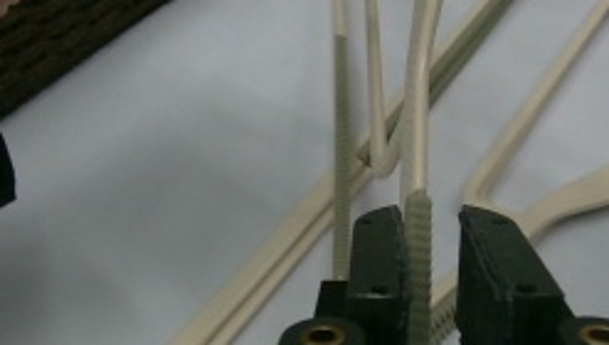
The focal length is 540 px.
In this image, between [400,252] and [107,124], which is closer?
[400,252]

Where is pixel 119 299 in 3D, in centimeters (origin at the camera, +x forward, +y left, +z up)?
(23.5, 7.6, -5.4)

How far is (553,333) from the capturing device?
0.067 m

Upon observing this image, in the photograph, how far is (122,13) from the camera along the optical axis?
1.264 ft

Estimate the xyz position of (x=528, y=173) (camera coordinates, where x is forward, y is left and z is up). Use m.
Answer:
(0.207, -0.091, 0.000)

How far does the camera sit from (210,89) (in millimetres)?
320

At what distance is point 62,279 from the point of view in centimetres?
25.4

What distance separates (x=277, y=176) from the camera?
0.254 m

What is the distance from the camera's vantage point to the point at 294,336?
0.071 metres

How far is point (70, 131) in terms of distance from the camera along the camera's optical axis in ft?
1.097

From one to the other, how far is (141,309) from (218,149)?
0.090m

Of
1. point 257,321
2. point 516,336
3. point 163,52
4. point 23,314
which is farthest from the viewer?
point 163,52

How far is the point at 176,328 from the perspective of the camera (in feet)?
0.706

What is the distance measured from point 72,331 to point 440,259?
0.153 meters

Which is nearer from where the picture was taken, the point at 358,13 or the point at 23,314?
the point at 23,314

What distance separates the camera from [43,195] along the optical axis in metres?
0.301

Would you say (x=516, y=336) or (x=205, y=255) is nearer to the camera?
(x=516, y=336)

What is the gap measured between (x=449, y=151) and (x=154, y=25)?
0.808ft

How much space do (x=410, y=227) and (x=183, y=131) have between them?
8.84 inches

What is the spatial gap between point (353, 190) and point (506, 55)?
0.350 feet

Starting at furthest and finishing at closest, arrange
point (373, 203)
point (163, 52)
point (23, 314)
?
point (163, 52) > point (23, 314) > point (373, 203)

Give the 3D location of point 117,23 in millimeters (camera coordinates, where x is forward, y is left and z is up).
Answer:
(385, 121, 97)

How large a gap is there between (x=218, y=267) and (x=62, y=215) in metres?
0.101
